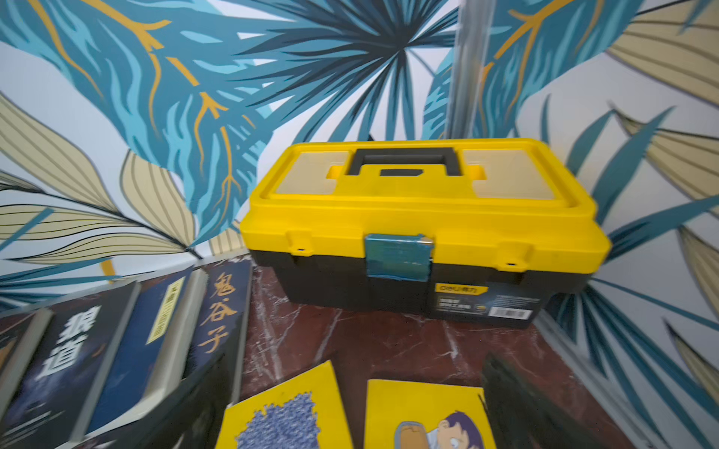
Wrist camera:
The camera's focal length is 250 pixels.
Q1. In the picture, is the bright yellow book seen at (418, 415) further left or further right than the dark book seen at (143, 378)?
A1. Right

Q2. Does pushing the gripper 0.3 m ahead make its fingertips overshoot the dark book seen at (143, 378)? (yes/no)
A2. Yes

Q3. Would a 0.04 m forward shift leave the gripper's fingertips short of the bright yellow book seen at (418, 415)? (yes/no)
A3. Yes

Q4. Looking at the photo, should the gripper move up or down to increase its distance from the bright yellow book seen at (418, 415)?
A4. Up

